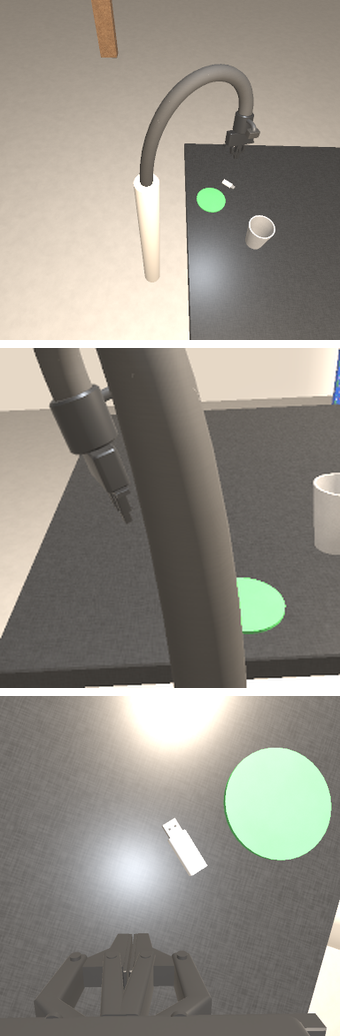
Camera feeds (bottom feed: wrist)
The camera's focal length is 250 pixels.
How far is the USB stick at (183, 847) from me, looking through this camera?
7.8 inches.
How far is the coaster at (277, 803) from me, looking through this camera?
8.7 inches.
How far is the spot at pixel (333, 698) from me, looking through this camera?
9.4 inches.
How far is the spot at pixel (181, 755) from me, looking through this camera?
8.3 inches.
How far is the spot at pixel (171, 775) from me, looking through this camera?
8.2 inches.
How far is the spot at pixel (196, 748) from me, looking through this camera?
8.4 inches.
